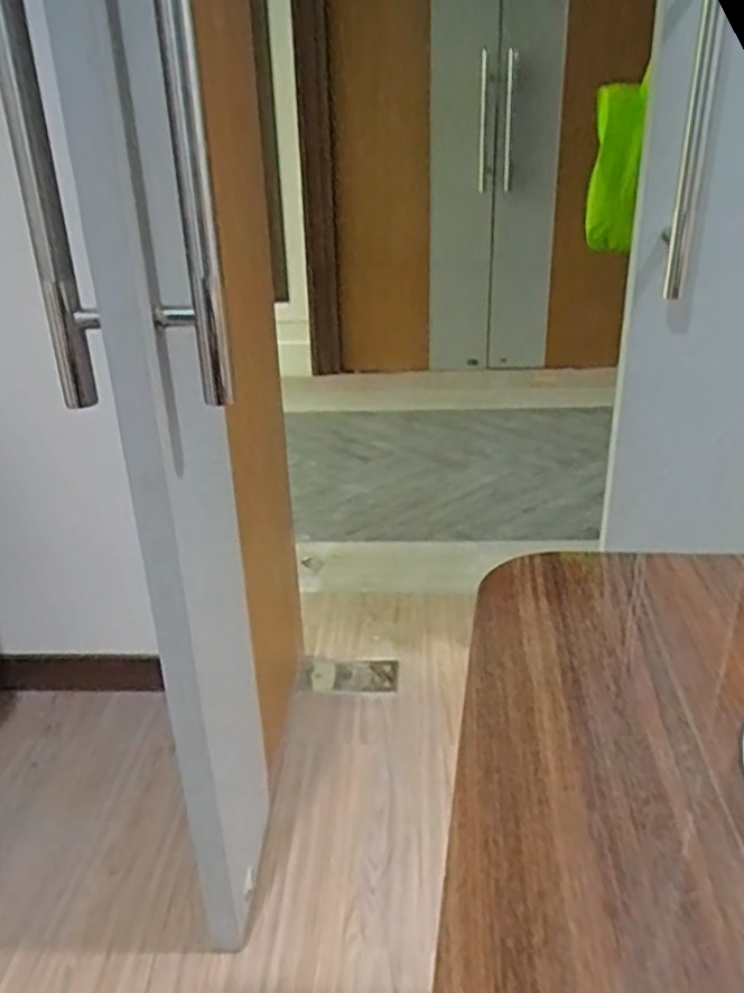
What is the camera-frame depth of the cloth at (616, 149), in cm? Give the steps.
Edge pixels: (623, 82), (605, 252)
Actual size across the view ~ 32.6 cm
Apparent size = sqrt((623 - 605)**2 + (252 - 82)**2) = 171 px
Focal length ~ 780 px
Distance = focal length * actual size / apparent size = 780 * 32.6 / 171 = 148.7 cm
